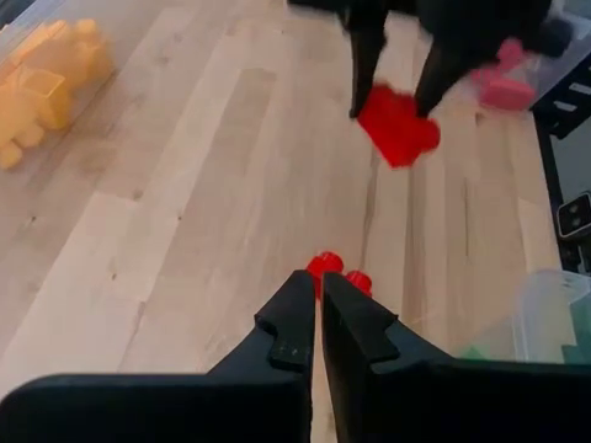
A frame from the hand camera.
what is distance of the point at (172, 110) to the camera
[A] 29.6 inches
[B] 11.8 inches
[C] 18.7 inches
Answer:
[C] 18.7 inches
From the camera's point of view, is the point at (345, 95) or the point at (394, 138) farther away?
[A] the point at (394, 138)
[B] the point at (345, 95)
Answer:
[B] the point at (345, 95)
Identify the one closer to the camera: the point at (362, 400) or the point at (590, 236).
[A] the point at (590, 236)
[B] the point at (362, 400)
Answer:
[B] the point at (362, 400)
